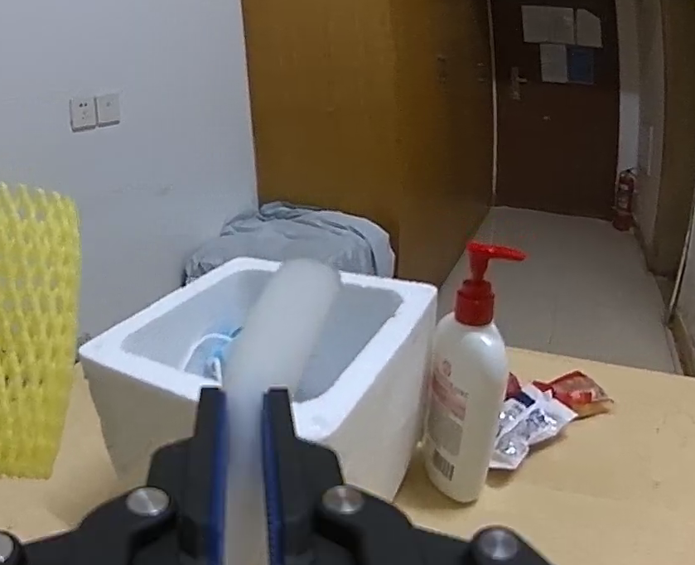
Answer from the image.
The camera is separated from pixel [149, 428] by 1 foot.
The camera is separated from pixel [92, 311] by 4 feet.
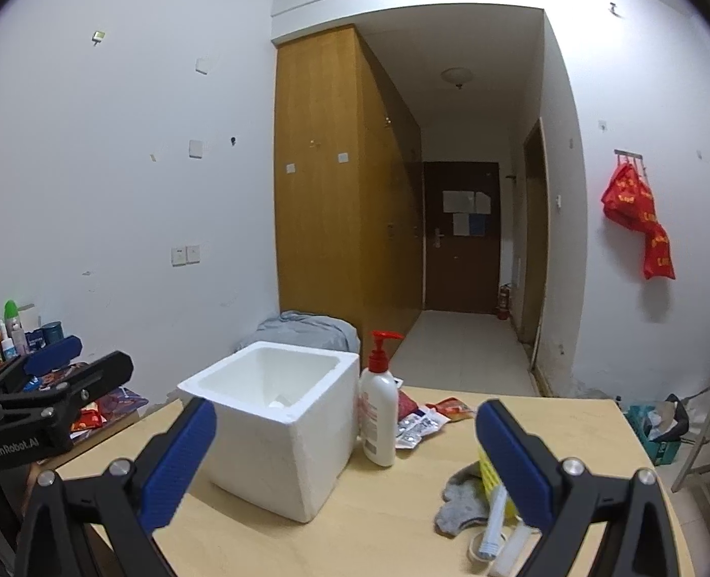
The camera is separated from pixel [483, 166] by 12 feet.
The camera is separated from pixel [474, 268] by 13 feet.
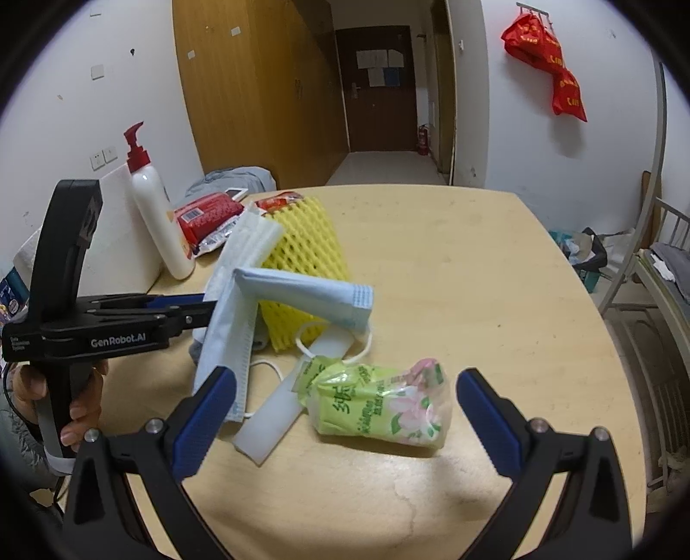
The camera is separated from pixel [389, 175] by 9 feet.
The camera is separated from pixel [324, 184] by 8 feet.
